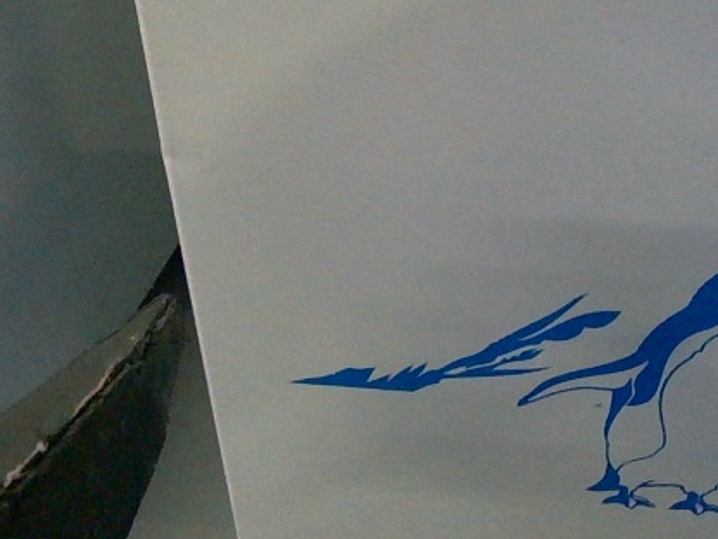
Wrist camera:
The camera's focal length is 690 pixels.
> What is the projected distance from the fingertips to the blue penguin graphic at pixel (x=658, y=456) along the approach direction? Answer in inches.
Around 3.6 inches.
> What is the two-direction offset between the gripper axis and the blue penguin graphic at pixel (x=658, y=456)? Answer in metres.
Right 0.089 metres / down 0.146 metres.
